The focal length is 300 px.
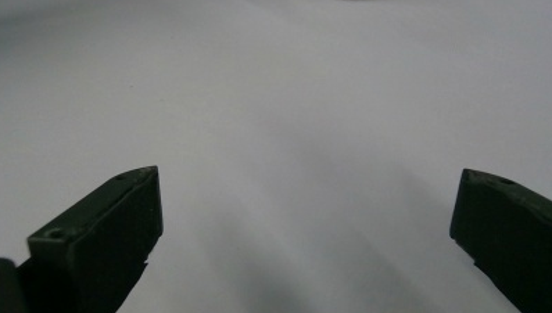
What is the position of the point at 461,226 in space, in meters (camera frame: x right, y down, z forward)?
(0.054, 0.020, 0.087)

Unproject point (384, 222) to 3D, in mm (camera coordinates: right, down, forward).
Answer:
(47, 28, 130)

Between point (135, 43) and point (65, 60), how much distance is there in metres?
0.055

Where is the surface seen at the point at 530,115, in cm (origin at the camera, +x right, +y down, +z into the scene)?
(13.3, -2.1, 15.7)

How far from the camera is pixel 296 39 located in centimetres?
21.9

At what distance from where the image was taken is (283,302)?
0.378 ft

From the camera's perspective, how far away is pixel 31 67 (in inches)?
9.16

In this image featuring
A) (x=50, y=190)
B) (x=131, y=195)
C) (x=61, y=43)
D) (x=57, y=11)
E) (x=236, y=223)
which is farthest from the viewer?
(x=57, y=11)

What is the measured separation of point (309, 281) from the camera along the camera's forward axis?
0.119m

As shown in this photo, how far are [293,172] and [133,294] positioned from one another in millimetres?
87

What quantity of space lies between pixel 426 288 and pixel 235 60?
6.91 inches

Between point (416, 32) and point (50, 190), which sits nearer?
point (50, 190)

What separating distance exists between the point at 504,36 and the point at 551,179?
0.373 feet

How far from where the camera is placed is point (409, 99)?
0.565 ft

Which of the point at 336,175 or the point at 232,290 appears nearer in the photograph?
the point at 232,290

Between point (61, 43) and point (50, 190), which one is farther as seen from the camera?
point (61, 43)

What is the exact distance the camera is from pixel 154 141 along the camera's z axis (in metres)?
0.173

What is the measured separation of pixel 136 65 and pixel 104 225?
18.9 centimetres

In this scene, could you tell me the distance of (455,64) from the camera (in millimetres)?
186

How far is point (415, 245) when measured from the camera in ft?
0.403

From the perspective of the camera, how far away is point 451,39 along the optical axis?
202mm

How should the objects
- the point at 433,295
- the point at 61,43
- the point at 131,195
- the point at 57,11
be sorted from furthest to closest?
the point at 57,11 > the point at 61,43 > the point at 433,295 > the point at 131,195

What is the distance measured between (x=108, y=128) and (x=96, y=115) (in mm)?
17
